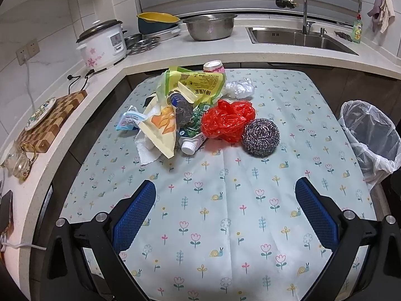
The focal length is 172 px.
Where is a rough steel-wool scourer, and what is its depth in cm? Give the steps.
Pixel: (260, 137)
Edge pixels: (257, 157), (264, 118)
Span in the image = sqrt((264 - 257)**2 + (157 - 118)**2) = 40 px
Real span ~ 8.0 cm
Distance from the camera = focal length * real span / span in the image = 172 * 8.0 / 40 = 34.4 cm
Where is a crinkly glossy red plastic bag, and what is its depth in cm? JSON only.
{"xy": [227, 119], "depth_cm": 31.7}
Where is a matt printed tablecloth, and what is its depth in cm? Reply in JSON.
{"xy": [223, 216], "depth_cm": 25.0}
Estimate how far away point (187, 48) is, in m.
0.682
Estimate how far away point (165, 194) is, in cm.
28.6
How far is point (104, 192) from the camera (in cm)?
28.6
